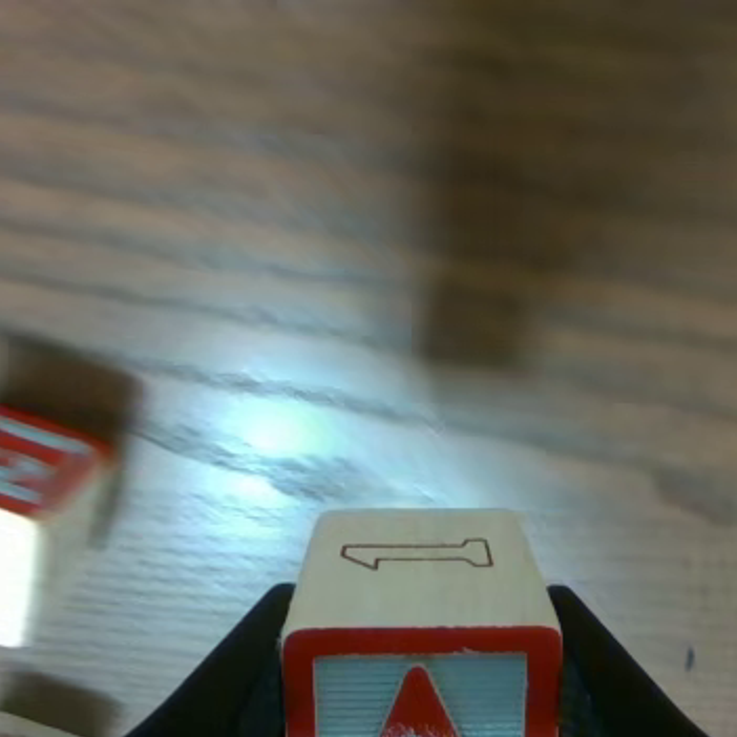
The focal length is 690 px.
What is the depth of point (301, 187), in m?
0.124
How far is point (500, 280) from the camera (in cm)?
12.8
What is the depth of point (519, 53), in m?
0.115
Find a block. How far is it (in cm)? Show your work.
Location: (423, 628)
Endpoints: (282, 633), (559, 633)
Apparent size = 559 - 282 = 277 px
Actual size ≈ 2.9 cm
Depth = focal length × actual size / apparent size = 690 × 2.9 / 277 = 7.2 cm
